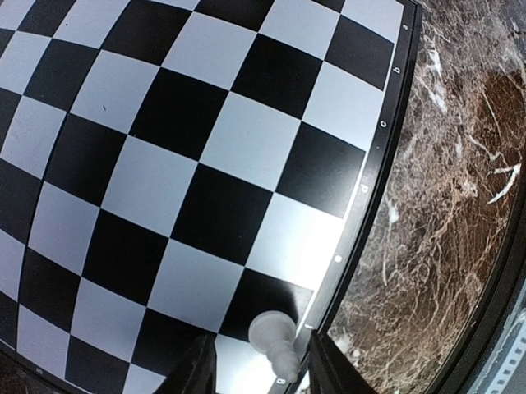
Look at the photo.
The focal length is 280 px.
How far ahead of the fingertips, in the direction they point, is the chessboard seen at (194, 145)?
1.7 in

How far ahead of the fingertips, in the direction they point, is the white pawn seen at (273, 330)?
0.3 in

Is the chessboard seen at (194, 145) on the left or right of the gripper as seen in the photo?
Left

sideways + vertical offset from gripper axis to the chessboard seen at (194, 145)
Left by 1.0 in, up by 2.5 in

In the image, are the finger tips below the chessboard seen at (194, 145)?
Yes

